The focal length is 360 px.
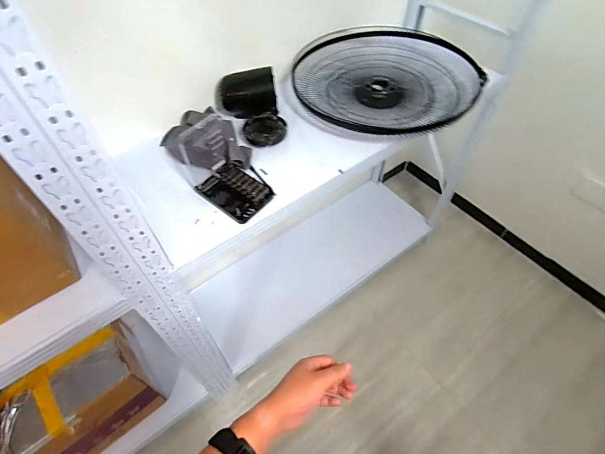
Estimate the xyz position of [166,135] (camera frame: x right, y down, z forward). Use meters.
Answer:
(-0.356, -0.240, 0.907)

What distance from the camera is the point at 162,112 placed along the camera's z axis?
89.2 centimetres

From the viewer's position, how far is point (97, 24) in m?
0.684

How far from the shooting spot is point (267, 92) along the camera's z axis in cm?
99.3

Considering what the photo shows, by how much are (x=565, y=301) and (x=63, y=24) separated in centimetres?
196.7

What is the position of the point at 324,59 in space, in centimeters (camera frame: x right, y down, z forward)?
(6.3, -49.9, 105.3)

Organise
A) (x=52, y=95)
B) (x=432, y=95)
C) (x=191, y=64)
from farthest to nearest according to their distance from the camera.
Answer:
(x=432, y=95) → (x=191, y=64) → (x=52, y=95)

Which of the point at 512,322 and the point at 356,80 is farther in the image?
the point at 512,322

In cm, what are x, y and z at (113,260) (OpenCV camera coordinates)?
(-31.9, 5.6, 58.8)

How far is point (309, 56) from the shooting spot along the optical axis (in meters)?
1.054

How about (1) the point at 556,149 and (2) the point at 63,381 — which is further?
(1) the point at 556,149

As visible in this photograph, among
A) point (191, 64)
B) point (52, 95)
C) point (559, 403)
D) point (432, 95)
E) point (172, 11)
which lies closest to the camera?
point (52, 95)

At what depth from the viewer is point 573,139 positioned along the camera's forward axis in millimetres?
1622

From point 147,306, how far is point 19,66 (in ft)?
1.661

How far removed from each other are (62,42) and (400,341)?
1.457 m

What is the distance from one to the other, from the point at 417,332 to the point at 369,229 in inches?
19.13

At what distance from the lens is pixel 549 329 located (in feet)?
5.150

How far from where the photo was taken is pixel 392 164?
204.9cm

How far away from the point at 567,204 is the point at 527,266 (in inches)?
13.19

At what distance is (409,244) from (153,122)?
1.209 meters

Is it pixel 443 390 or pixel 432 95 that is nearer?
pixel 432 95

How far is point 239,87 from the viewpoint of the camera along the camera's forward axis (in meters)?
0.962

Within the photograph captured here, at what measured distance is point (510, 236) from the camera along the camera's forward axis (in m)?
1.746
